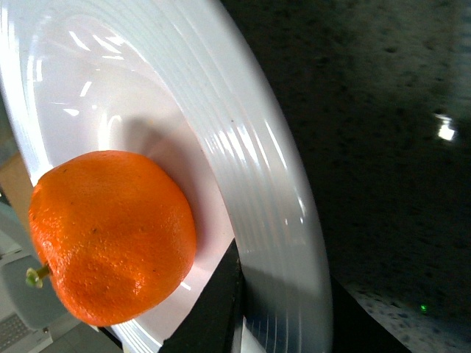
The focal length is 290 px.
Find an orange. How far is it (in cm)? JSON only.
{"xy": [111, 235], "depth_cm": 10.5}
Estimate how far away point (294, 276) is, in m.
0.066
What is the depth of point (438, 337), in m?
0.091
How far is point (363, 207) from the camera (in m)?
0.089
